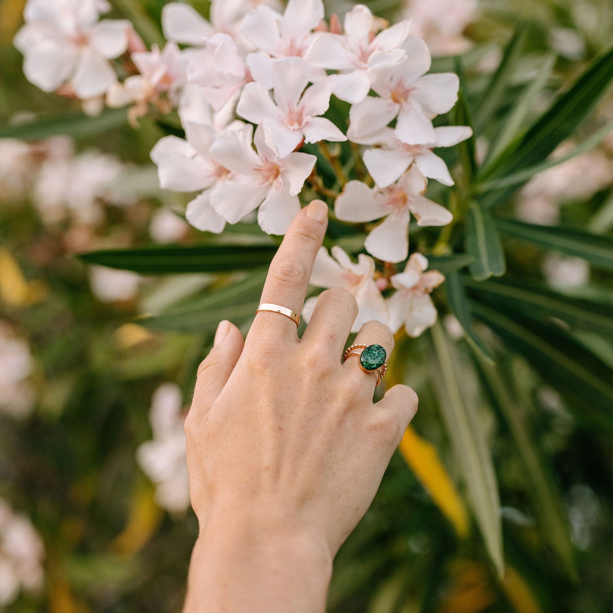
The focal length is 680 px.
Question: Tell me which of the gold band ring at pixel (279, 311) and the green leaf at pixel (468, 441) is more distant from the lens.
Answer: the green leaf

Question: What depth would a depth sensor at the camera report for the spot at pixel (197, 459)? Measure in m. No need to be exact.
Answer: about 0.28 m

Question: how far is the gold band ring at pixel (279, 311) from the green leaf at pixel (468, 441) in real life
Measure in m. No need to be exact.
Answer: about 0.17 m

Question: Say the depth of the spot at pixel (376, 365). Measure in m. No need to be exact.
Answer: about 0.28 m

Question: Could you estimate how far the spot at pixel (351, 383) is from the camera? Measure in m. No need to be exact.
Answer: about 0.28 m

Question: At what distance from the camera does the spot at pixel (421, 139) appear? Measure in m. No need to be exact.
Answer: about 0.27 m

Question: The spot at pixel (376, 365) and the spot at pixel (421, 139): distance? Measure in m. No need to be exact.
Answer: about 0.09 m

